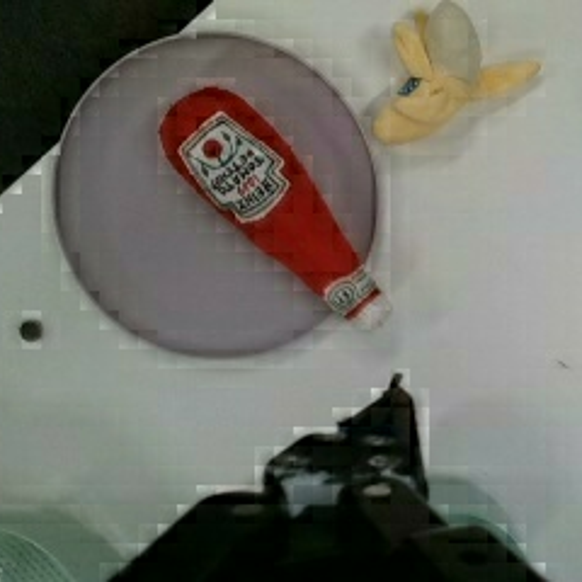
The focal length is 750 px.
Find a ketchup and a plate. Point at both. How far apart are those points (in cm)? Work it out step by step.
Ketchup: at (231, 156), depth ≈ 52.1 cm
Plate: at (170, 270), depth ≈ 56.8 cm
Gap across the image ≈ 9.6 cm
Depth gap = 56.8 - 52.1 = 4.7 cm
Distance = √(gap across the image² + depth gap²) = √(9.6² + 4.7²) = 10.7 cm
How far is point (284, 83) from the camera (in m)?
0.561
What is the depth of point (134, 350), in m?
0.580
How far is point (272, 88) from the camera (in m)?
0.560
